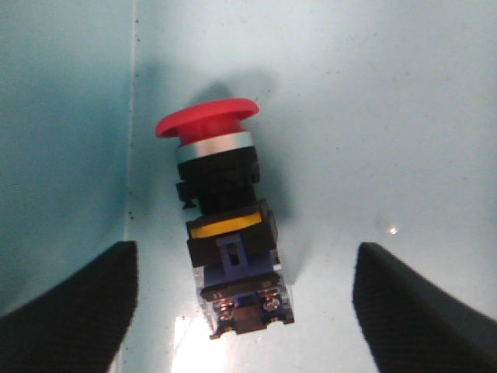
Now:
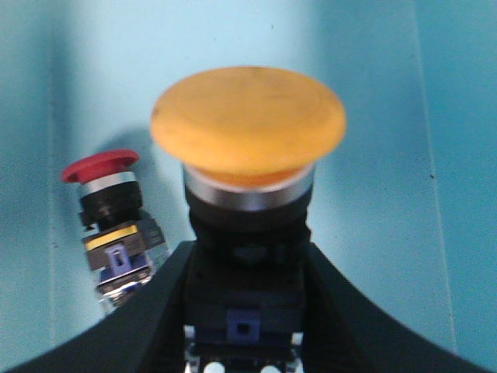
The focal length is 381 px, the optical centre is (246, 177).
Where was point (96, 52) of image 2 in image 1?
out of view
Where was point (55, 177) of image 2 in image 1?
[138, 128]
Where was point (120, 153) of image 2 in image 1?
[242, 105]
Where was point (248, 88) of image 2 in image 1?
out of view
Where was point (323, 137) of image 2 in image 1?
out of view
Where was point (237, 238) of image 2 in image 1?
moved
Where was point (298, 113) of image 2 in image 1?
out of view
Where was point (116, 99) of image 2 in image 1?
[224, 29]
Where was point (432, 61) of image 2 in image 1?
out of view
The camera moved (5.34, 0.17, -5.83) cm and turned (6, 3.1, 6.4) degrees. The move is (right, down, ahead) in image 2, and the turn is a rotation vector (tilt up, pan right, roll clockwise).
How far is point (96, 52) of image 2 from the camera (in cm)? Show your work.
Match in image 1: out of view, so can't triangulate
Estimated depth: about 23.7 cm
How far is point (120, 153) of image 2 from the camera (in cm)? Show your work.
Match in image 1: (242, 105)
Lens distortion: small
Without the rotation = (242, 105) rotated by (-6, -3.1, -6.4) degrees = (216, 147)
Shift in x = 216 - 120 = 96 px
Pixels from centre = 216 - 246 = -30 px
Depth = (focal length * move right - pixels from centre * move ahead) / shift = (381 * 5.34 - (-30) * (-5.83)) / 96 = (2034.54 - 174.9) / 96 = 1859.64 / 96 = 19.4 cm
